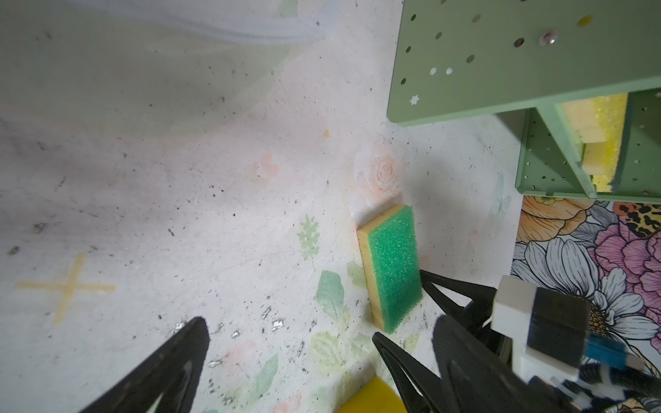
Point (328, 318) sits 22.0cm from the camera.
In the comparison between point (208, 338) and point (181, 35), the closer to the camera is point (208, 338).
The distance between the lens and point (489, 221) is 46.1cm.
The distance from the camera to point (410, 357) comes out to 20.6cm.
distance from point (181, 35) to point (249, 248) is roughly 12.7cm
Measured from the camera, the farther of point (249, 248) and point (341, 370) is point (341, 370).
